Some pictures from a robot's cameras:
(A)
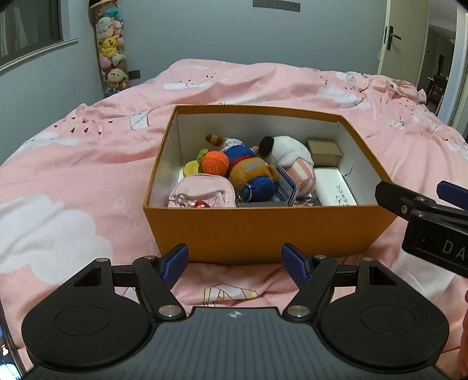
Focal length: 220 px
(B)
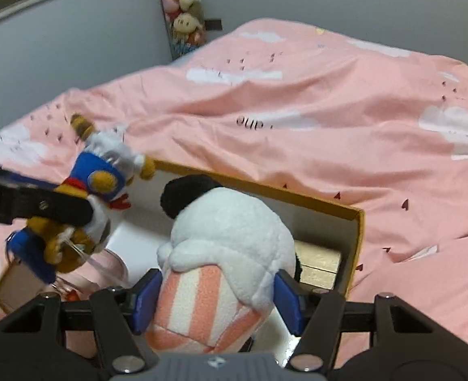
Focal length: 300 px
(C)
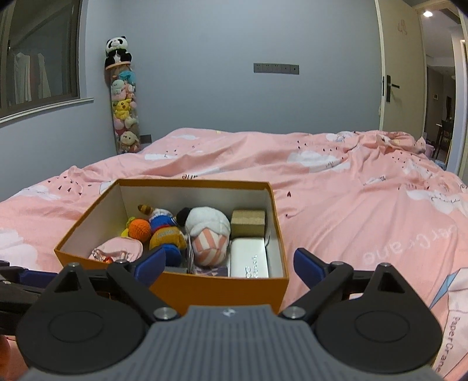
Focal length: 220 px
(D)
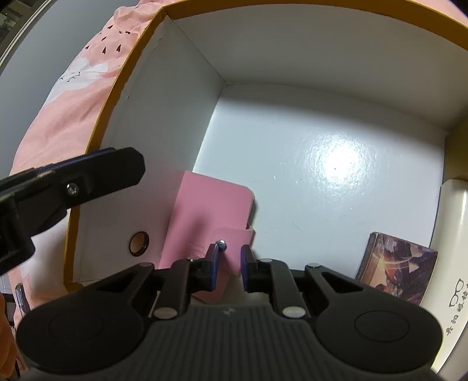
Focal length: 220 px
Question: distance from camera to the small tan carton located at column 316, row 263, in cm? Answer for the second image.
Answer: 27.5 cm

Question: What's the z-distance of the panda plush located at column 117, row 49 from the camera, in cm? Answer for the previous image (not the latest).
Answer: 155.2 cm

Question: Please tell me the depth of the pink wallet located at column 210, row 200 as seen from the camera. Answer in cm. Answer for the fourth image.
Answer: 17.6 cm

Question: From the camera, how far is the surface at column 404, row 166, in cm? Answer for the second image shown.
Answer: 39.4 cm

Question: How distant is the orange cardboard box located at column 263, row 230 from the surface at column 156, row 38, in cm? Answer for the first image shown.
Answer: 208.9 cm

